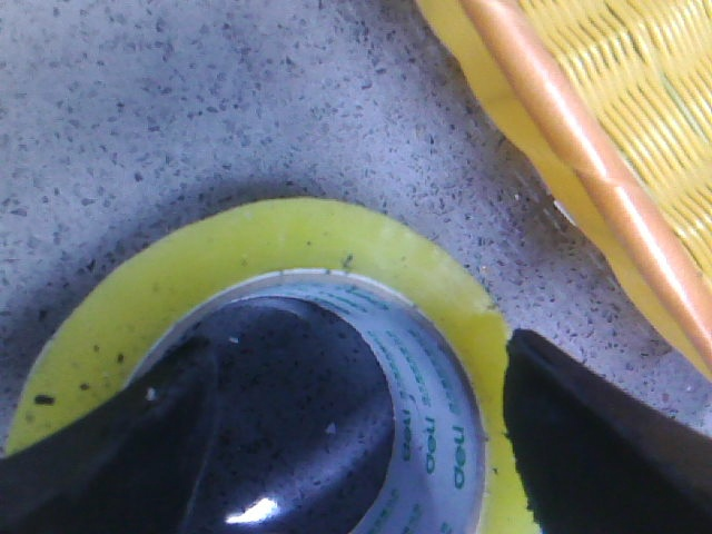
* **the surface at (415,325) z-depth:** 13 cm
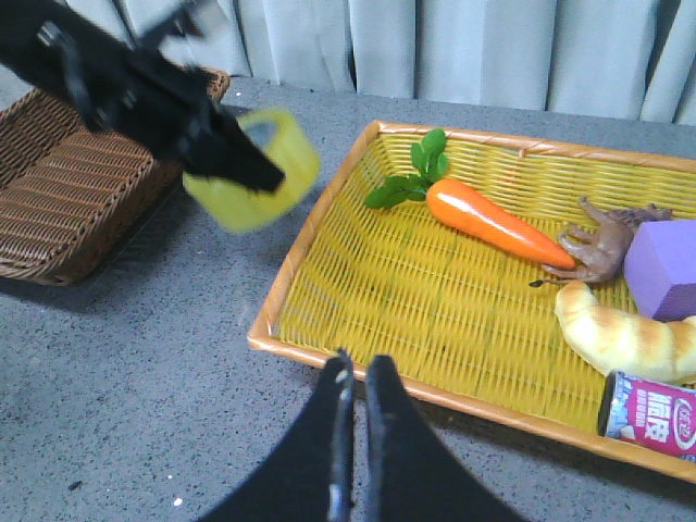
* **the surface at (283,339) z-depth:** 38 cm
